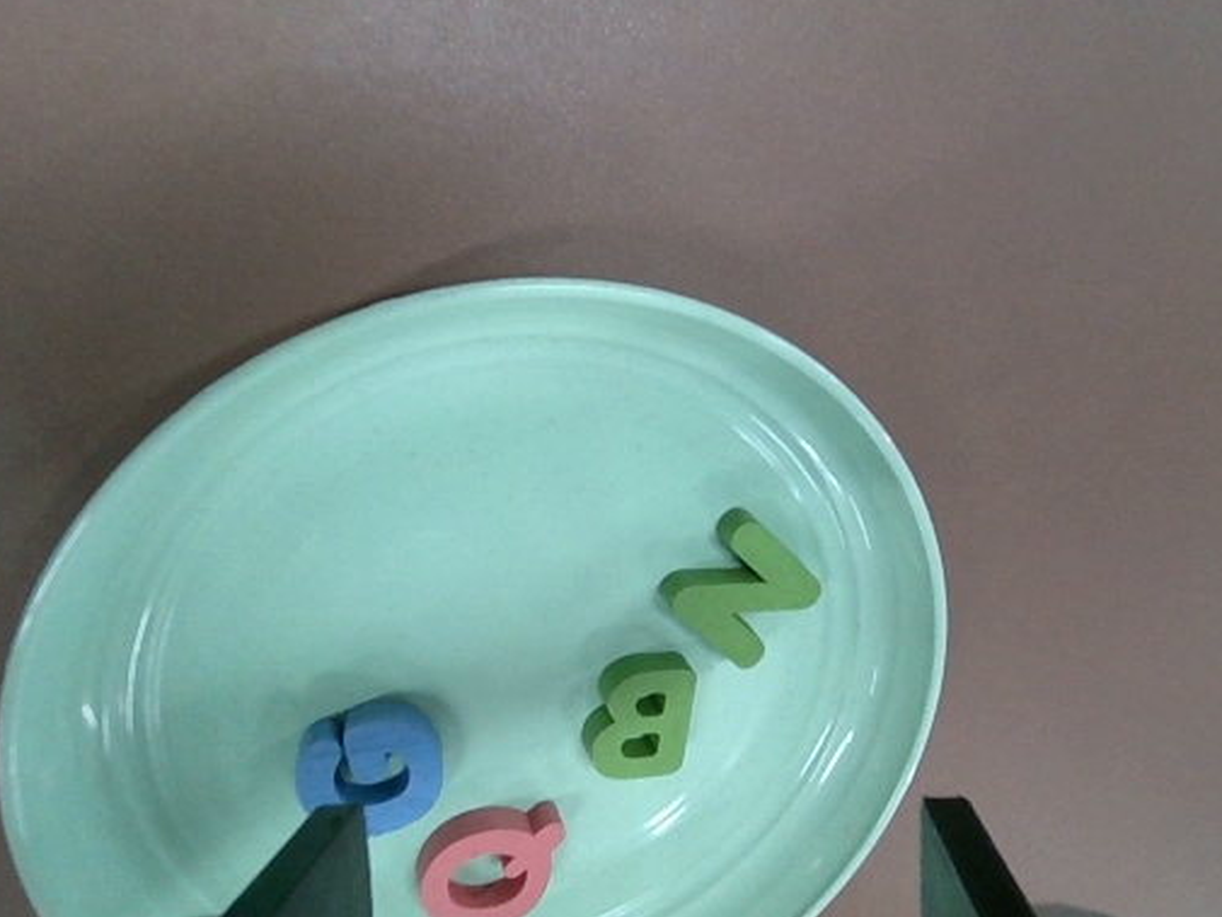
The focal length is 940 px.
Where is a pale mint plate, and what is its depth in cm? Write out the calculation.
Location: (412, 521)
Edges: (8, 666), (944, 666)
Apparent size = 944 − 8 = 936 px
True size ≈ 19.4 cm
Distance from the camera = focal length × true size / apparent size = 940 × 19.4 / 936 = 19.5 cm
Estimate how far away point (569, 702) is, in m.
0.23
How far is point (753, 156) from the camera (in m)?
0.20
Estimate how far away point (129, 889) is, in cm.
18.9
